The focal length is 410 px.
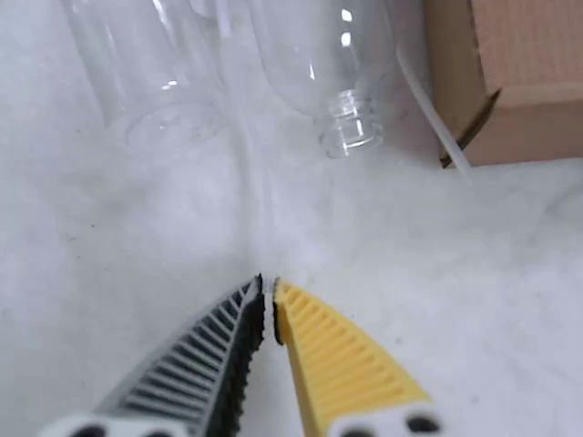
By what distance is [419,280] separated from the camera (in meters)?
0.171

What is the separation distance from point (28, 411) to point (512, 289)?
0.691 ft

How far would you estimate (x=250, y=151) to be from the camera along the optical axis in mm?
182

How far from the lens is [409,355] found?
16.9cm

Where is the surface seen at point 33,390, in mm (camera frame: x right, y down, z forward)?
(-109, 76, 180)

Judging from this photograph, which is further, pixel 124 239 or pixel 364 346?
pixel 124 239

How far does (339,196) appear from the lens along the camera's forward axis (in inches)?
6.97

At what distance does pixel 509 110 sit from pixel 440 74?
0.174ft

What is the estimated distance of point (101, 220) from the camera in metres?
0.182

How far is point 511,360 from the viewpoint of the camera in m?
0.166

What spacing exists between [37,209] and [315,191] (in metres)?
0.124

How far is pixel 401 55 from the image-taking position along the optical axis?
0.180 m

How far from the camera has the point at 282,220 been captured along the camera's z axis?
0.178m

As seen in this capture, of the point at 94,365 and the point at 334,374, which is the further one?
the point at 94,365

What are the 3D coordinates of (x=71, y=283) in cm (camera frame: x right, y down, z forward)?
(-9.3, 2.9, 18.1)

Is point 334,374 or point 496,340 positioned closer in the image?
point 334,374

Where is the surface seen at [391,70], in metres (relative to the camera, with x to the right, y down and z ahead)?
(0.046, -0.062, 0.177)

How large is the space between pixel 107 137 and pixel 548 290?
19.7cm

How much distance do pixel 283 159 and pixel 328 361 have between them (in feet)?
0.336

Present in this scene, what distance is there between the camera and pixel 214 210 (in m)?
0.180

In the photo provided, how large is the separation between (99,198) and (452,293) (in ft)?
0.511
